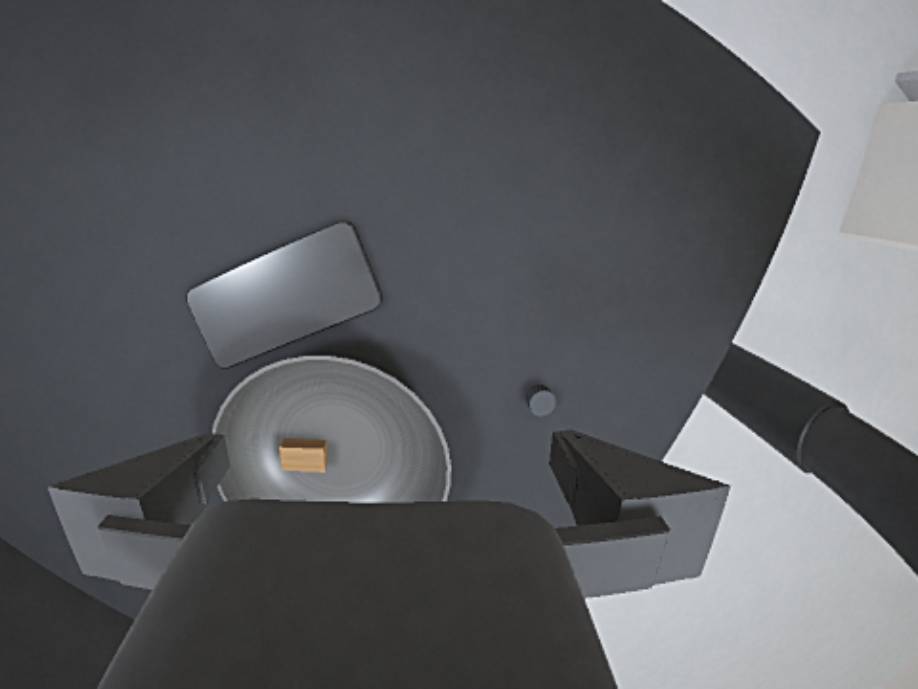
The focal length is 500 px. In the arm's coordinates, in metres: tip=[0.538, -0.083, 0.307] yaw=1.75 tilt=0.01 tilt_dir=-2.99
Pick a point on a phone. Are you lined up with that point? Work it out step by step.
Phone: at (285, 295)
Spot straight below the gripper: (403, 297)
Error right in the image ≈ -0.092 m
Error up in the image ≈ 0.006 m
Image right, in the arm's axes = (cos(yaw), sin(yaw)) = (cos(1.75), sin(1.75)) = (-0.178, 0.984)
Image up, in the arm's axes = (-sin(yaw), cos(yaw)) = (-0.984, -0.178)
Move = error right * image right + error up * image up = -0.092 * (-0.178, 0.984) + 0.006 * (-0.984, -0.178) = (0.010, -0.092) m
Goal = tip + move = (0.538, -0.083) + (0.010, -0.092) = (0.548, -0.175) m
Distance to move = sqrt(0.010^2 + (-0.092)^2) = 0.093 m
Lined up (within 0.02 m)? 0.093 >= 0.02, so no
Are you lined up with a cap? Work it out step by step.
Cap: at (540, 400)
Spot straight below the gripper: (403, 297)
Error right in the image ≈ 0.110 m
Error up in the image ≈ -0.084 m
Image right, in the arm's axes = (cos(yaw), sin(yaw)) = (cos(1.75), sin(1.75)) = (-0.178, 0.984)
Image up, in the arm's axes = (-sin(yaw), cos(yaw)) = (-0.984, -0.178)
Move = error right * image right + error up * image up = 0.110 * (-0.178, 0.984) + (-0.084) * (-0.984, -0.178) = (0.063, 0.123) m
Goal = tip + move = (0.538, -0.083) + (0.063, 0.123) = (0.601, 0.040) m
Distance to move = sqrt(0.063^2 + 0.123^2) = 0.138 m
Lined up (within 0.02 m)? 0.138 >= 0.02, so no
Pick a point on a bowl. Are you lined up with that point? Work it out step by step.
Bowl: at (352, 427)
Spot straight below the gripper: (403, 297)
Error right in the image ≈ -0.045 m
Error up in the image ≈ -0.110 m
Image right, in the arm's axes = (cos(yaw), sin(yaw)) = (cos(1.75), sin(1.75)) = (-0.178, 0.984)
Image up, in the arm's axes = (-sin(yaw), cos(yaw)) = (-0.984, -0.178)
Move = error right * image right + error up * image up = -0.045 * (-0.178, 0.984) + (-0.110) * (-0.984, -0.178) = (0.116, -0.025) m
Goal = tip + move = (0.538, -0.083) + (0.116, -0.025) = (0.654, -0.108) m
Distance to move = sqrt(0.116^2 + (-0.025)^2) = 0.119 m
Lined up (within 0.02 m)? 0.119 >= 0.02, so no
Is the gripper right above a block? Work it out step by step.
Block: at (303, 454)
Spot straight below the gripper: (403, 297)
Error right in the image ≈ -0.087 m
Error up in the image ≈ -0.126 m
Image right, in the arm's axes = (cos(yaw), sin(yaw)) = (cos(1.75), sin(1.75)) = (-0.178, 0.984)
Image up, in the arm's axes = (-sin(yaw), cos(yaw)) = (-0.984, -0.178)
Move = error right * image right + error up * image up = -0.087 * (-0.178, 0.984) + (-0.126) * (-0.984, -0.178) = (0.139, -0.063) m
Goal = tip + move = (0.538, -0.083) + (0.139, -0.063) = (0.677, -0.146) m
Distance to move = sqrt(0.139^2 + (-0.063)^2) = 0.153 m
Lined up (within 0.02 m)? 0.153 >= 0.02, so no
